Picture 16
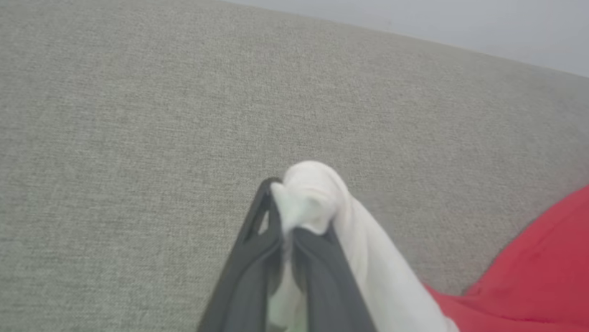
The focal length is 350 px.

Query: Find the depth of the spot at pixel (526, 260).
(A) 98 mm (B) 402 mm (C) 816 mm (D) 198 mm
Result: (D) 198 mm
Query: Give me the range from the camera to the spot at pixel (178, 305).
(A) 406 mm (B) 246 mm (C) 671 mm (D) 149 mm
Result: (D) 149 mm
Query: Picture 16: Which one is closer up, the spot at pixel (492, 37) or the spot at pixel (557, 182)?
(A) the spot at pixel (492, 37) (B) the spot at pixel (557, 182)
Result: (B) the spot at pixel (557, 182)
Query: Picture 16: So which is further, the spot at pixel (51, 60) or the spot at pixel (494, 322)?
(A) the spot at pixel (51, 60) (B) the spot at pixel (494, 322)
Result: (A) the spot at pixel (51, 60)
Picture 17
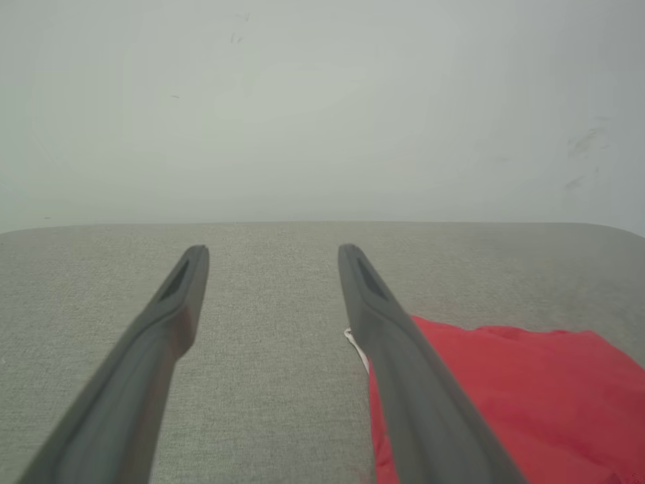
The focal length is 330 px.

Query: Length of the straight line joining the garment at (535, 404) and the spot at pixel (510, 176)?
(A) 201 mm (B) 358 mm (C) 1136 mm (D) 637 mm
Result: (D) 637 mm
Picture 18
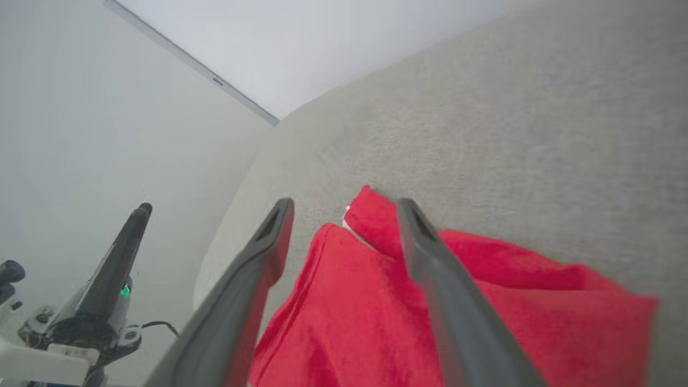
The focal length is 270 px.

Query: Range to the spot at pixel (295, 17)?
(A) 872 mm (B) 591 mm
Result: (B) 591 mm
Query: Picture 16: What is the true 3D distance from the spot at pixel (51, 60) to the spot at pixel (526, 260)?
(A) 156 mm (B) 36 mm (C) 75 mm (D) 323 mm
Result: (D) 323 mm
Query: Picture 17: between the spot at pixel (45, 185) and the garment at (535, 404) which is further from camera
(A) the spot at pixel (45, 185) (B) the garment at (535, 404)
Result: (A) the spot at pixel (45, 185)
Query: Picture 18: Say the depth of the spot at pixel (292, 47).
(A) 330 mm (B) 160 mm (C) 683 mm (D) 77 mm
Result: (C) 683 mm
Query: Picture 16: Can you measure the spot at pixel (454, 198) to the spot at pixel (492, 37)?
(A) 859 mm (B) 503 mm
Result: (B) 503 mm
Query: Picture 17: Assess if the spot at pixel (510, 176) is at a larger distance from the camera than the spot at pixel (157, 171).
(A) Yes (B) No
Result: (A) Yes
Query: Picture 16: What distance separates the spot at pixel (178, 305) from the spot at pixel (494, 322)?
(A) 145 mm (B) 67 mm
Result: (A) 145 mm
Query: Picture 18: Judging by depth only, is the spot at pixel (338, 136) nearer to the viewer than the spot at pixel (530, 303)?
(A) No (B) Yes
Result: (A) No
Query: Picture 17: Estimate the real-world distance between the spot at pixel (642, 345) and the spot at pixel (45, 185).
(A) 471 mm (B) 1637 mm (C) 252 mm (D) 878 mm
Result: (D) 878 mm
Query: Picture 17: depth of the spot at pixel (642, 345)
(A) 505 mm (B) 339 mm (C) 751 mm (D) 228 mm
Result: (B) 339 mm
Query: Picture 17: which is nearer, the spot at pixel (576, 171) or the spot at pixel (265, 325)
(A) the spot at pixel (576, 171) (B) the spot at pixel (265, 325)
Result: (B) the spot at pixel (265, 325)
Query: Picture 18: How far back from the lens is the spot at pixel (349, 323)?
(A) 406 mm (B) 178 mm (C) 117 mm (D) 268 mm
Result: (B) 178 mm
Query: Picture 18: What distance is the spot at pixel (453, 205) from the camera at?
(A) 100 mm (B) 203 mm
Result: (B) 203 mm
